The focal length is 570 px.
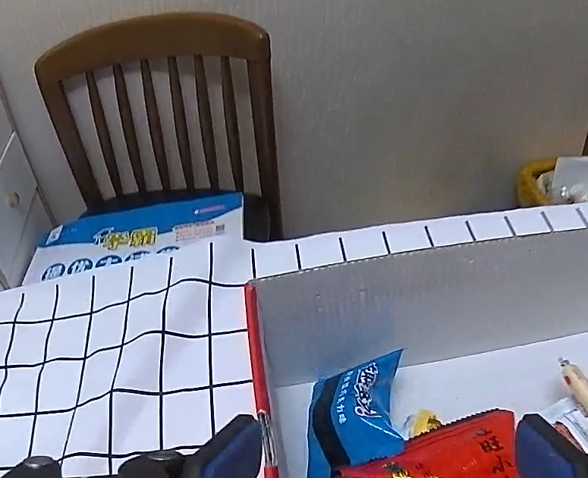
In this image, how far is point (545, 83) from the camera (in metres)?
1.150

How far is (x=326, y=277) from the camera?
1.049 feet

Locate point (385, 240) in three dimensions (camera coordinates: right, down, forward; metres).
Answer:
(0.077, 0.001, 0.479)

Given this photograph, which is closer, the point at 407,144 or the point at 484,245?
the point at 484,245

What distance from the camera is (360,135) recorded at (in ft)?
3.867

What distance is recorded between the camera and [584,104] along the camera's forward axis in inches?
47.22

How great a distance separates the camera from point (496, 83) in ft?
3.741

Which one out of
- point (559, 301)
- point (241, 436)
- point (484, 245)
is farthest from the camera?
point (559, 301)

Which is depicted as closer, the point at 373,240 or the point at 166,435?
the point at 166,435

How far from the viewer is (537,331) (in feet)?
1.221

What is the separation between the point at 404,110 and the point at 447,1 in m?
0.250

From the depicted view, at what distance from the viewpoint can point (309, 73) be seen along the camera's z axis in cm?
107.1

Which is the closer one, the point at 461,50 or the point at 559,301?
the point at 559,301

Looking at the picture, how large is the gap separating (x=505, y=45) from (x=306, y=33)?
417 mm

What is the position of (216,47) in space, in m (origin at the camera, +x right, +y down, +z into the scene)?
(-0.137, -0.321, 0.913)

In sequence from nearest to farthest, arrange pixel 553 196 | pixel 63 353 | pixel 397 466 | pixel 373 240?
pixel 397 466 → pixel 63 353 → pixel 373 240 → pixel 553 196

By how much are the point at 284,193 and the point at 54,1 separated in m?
0.635

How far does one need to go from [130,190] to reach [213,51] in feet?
1.197

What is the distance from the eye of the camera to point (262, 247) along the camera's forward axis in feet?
1.606

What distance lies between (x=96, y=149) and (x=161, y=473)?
108.4 centimetres

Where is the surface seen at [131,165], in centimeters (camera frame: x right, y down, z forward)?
(-32.9, -14.9, 110.9)

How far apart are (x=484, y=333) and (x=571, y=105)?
1.053 m

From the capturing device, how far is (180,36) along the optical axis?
92.2 centimetres
